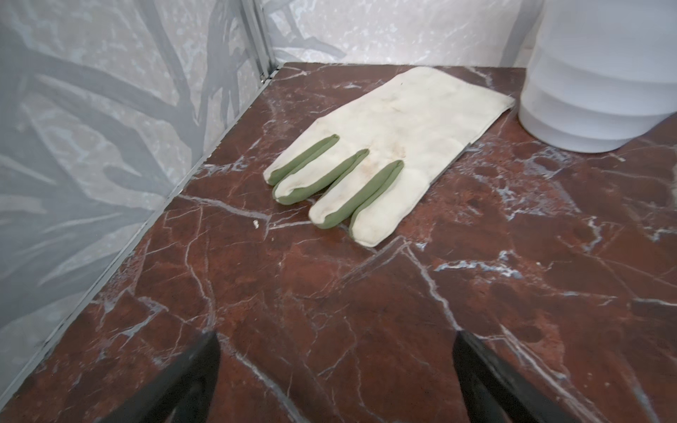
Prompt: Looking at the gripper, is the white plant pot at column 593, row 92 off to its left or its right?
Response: right

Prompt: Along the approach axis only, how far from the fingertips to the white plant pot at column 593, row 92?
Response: 5.1 inches

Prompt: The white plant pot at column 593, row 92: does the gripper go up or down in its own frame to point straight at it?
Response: up

